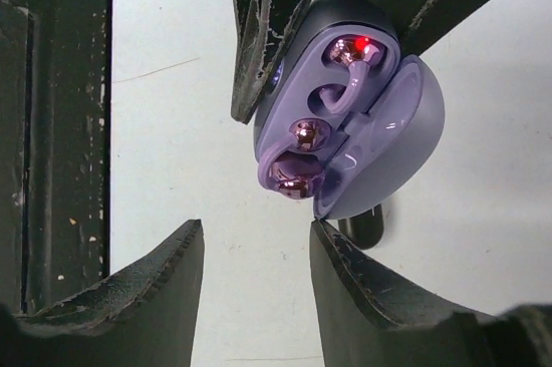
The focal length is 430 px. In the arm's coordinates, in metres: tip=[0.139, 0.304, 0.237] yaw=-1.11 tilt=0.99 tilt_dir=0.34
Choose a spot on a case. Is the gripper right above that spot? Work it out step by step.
Case: pixel (334, 121)
Where the gripper would land: (211, 222)
Error right in the picture: about 0.019 m
Error up in the picture: about 0.032 m
Picture right, in the arm's axes = (cos(yaw), sin(yaw)) = (cos(-1.11), sin(-1.11)) = (0.445, -0.896)
Picture up, in the arm's axes = (-sin(yaw), cos(yaw)) = (0.896, 0.445)
Move = error right * picture right + error up * picture up = 0.019 * (0.445, -0.896) + 0.032 * (0.896, 0.445) = (0.037, -0.003) m
Target = tip + move = (0.139, 0.304) + (0.037, -0.003) = (0.176, 0.301) m
Distance to move = sqrt(0.037^2 + (-0.003)^2) = 0.037 m
Lined up (within 0.02 m)? 0.037 >= 0.02, so no
